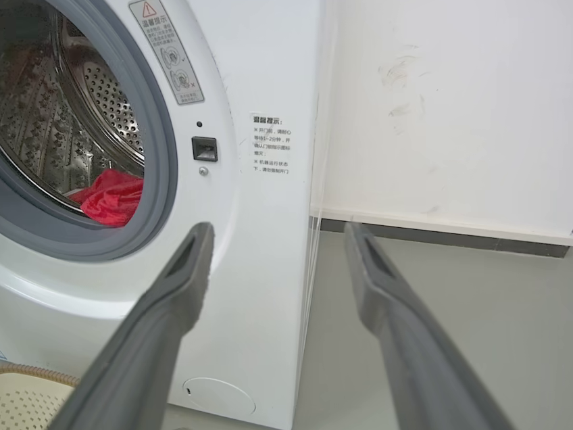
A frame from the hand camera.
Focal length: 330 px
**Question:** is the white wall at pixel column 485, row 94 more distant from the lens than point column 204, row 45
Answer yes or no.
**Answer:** yes

